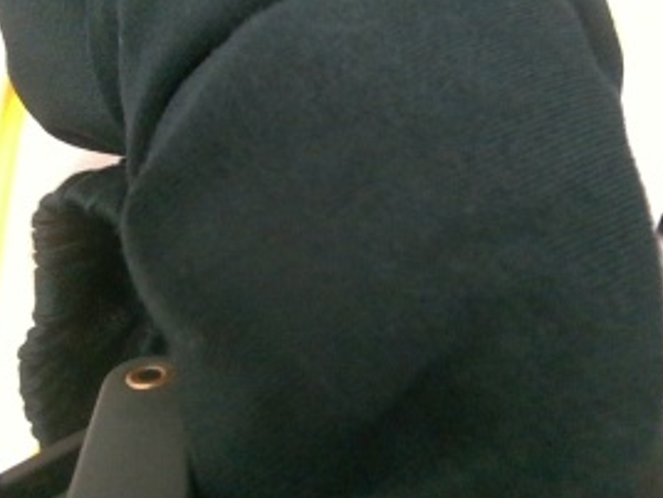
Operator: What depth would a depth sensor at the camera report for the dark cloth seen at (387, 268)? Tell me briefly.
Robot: 2.3 in from the camera.
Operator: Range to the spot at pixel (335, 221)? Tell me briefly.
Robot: Maybe 2.3 in.
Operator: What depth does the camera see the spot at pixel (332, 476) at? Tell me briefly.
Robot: The spot at pixel (332, 476) sits about 2.5 in away.
